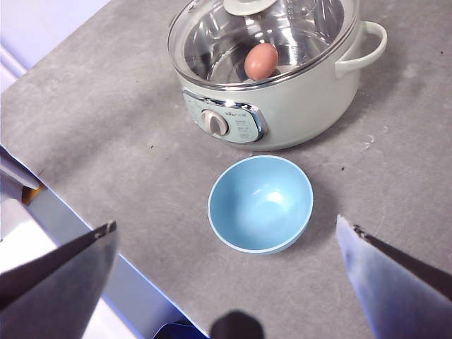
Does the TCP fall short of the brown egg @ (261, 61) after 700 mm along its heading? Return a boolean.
False
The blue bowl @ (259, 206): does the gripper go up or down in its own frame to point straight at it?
down
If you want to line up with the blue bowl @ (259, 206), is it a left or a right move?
right
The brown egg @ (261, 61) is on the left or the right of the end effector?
right
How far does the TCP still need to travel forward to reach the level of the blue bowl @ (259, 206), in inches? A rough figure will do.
10
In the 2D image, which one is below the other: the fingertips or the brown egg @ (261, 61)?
The fingertips
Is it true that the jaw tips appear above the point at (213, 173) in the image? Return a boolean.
False
